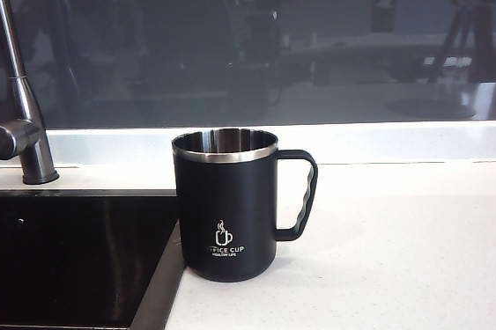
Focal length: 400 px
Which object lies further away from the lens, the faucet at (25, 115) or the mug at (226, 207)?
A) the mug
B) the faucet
B
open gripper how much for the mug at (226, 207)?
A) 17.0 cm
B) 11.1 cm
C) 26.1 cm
B
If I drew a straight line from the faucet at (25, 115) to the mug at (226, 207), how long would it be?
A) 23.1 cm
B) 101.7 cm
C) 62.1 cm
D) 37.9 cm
D
